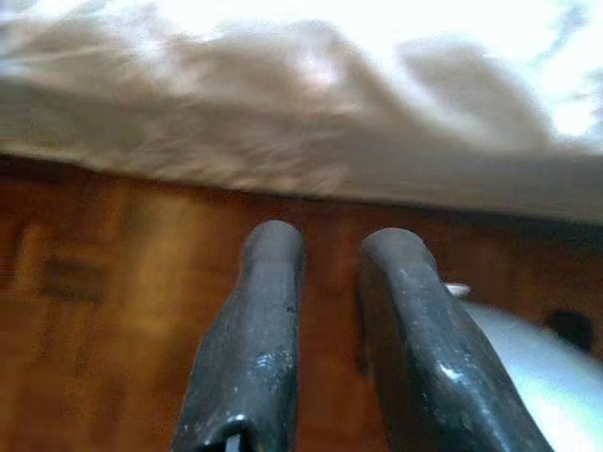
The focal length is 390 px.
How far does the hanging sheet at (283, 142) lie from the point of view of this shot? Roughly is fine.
about 312 millimeters
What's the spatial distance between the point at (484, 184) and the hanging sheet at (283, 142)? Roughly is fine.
about 172 millimeters
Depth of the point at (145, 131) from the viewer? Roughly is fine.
about 319 millimeters
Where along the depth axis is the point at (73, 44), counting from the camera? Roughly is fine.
about 285 millimeters
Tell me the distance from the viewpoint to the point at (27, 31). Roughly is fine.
about 285 millimeters
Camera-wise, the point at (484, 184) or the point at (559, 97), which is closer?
the point at (559, 97)
